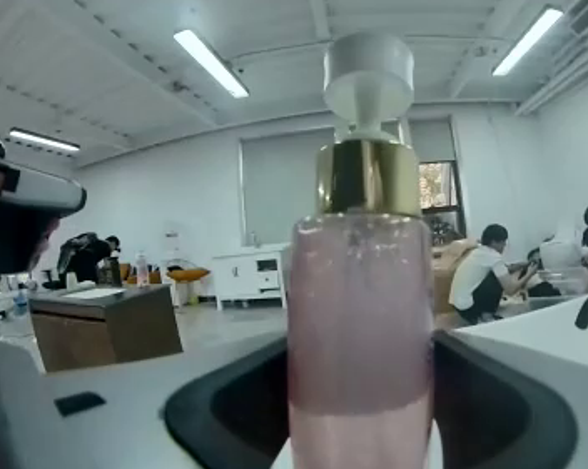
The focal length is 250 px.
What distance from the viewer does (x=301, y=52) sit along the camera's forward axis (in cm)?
240.7

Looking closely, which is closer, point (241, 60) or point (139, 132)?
point (241, 60)

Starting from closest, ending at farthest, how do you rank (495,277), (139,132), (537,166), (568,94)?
(495,277) < (568,94) < (537,166) < (139,132)

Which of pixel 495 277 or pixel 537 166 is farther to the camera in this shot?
pixel 537 166

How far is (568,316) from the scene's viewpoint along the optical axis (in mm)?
575

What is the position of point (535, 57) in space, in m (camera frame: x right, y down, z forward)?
(2.837, -2.221, 1.739)

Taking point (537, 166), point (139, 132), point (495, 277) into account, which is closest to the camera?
point (495, 277)

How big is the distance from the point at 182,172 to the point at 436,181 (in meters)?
4.222

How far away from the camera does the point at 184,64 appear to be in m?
2.497

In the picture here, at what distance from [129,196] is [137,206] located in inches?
12.24

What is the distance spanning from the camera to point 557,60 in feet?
5.212

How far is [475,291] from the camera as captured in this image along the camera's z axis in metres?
1.636

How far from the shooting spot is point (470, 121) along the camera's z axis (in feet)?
9.900

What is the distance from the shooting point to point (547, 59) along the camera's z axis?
1678 mm

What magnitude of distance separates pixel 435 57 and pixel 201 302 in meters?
4.875

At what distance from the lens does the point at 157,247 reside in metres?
4.410

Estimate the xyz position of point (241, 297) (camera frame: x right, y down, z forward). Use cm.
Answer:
(-72.1, 85.0, 348.5)

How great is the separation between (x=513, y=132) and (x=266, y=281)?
436.3 centimetres

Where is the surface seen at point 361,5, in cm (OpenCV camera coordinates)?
(47.1, -202.0, 167.6)

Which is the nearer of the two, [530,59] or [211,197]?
[530,59]

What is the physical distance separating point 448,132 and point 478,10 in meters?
2.080

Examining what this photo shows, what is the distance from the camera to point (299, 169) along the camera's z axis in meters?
3.895

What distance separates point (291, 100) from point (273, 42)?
4.186 feet
